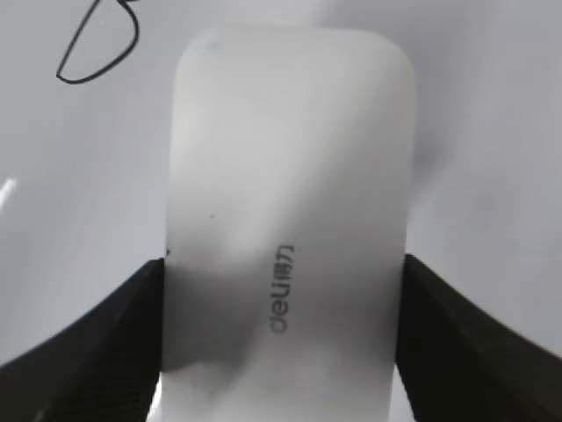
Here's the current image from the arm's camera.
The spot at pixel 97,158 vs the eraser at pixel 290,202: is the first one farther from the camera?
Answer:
Yes
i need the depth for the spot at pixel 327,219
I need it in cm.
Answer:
The camera is 10.5 centimetres from the spot at pixel 327,219.
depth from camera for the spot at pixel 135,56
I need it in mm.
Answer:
Somewhere near 267 millimetres.
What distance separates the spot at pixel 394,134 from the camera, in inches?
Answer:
Looks like 4.2 inches.
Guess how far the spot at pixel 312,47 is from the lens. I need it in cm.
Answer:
Roughly 10.5 centimetres from the viewpoint.
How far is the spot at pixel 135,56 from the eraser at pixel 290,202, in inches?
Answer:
The distance is about 8.1 inches.
